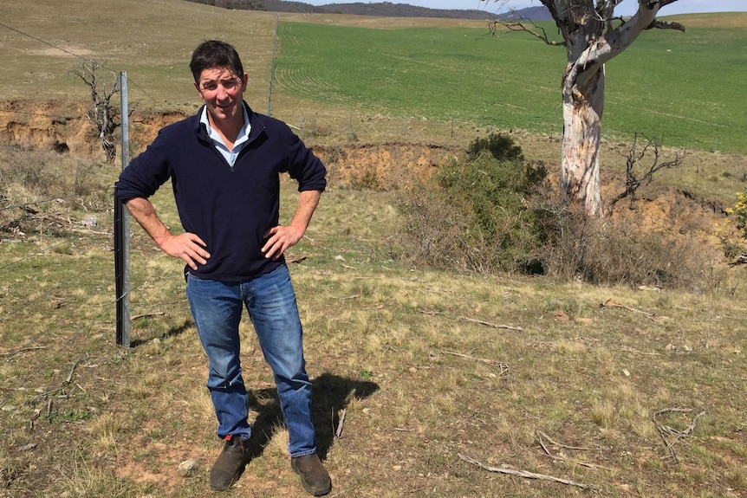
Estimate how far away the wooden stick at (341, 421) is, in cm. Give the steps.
Edge pixels: (342, 409), (338, 438)
Real size ≈ 20.3 cm
Apparent size = sqrt((342 - 338)^2 + (438 - 409)^2) = 29 px
Focal length ≈ 570 px
Distance from the camera = focal length * real size / apparent size = 570 * 20.3 / 29 = 399.0 cm
